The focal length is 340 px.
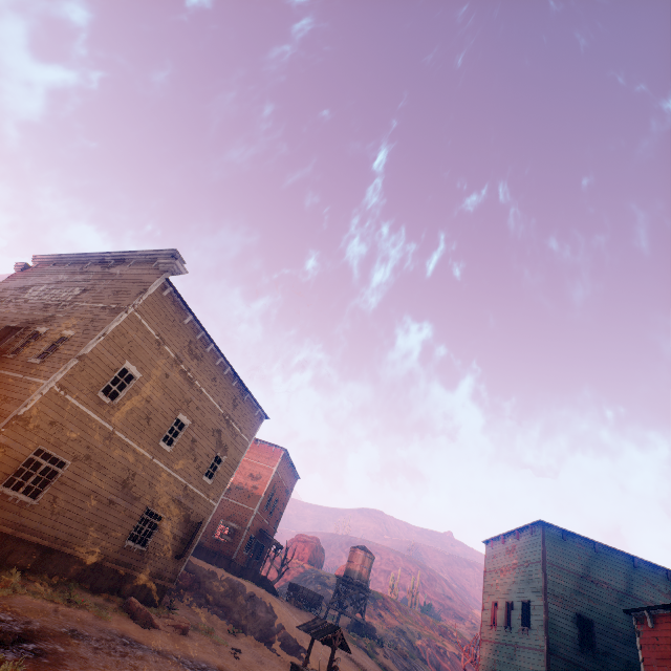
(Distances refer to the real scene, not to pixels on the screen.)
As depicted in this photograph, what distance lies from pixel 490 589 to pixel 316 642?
1251cm

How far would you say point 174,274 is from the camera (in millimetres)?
15859

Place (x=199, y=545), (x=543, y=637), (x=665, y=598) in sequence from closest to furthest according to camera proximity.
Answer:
(x=543, y=637) → (x=665, y=598) → (x=199, y=545)

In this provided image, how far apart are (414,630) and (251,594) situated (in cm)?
2967

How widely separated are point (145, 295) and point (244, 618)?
65.2ft

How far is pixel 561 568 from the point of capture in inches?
746

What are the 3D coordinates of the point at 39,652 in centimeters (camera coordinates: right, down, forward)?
(-595, 637, 673)

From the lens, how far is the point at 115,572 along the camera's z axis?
14.6m

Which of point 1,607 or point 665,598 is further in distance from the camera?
point 665,598

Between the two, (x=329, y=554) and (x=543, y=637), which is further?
(x=329, y=554)

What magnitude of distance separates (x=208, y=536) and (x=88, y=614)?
21.8 metres

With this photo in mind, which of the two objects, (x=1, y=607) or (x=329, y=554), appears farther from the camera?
(x=329, y=554)

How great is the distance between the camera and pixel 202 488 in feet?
61.3

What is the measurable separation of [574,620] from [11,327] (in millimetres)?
31732

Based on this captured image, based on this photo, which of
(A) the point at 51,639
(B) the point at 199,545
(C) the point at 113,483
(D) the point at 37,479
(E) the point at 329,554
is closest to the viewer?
(A) the point at 51,639

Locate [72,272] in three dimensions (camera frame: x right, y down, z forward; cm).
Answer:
(-1484, -358, 1895)

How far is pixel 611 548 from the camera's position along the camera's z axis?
19.8 metres

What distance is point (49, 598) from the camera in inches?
400

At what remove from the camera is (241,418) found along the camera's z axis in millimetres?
21234

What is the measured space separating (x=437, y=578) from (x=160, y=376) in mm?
83046

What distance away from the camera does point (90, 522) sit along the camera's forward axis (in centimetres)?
1336

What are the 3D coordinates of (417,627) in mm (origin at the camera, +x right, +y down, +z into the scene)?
(10157, 36036, 41406)

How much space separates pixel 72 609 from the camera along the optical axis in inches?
403
